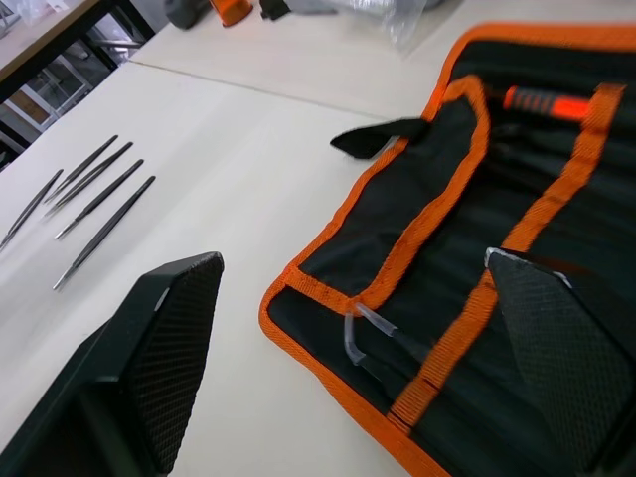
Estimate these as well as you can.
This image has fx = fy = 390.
[request] Which lies at a shorter distance from the camera: the spot at [461, 255] or the spot at [183, 86]?
[reply] the spot at [461, 255]
[request] I want to know how far the spot at [480, 400] is from the camera.
[reply] 5.5 inches
[request] Tell me the distance between the camera and the spot at [596, 190].
[reply] 6.4 inches
[request] Could you estimate how far the spot at [480, 28] is from the camera?
[reply] 8.3 inches
[request] How much distance separates the camera from the spot at [385, 390]?
[reply] 6.1 inches
[request] The spot at [240, 90] is how far from the camera?
[reply] 15.2 inches
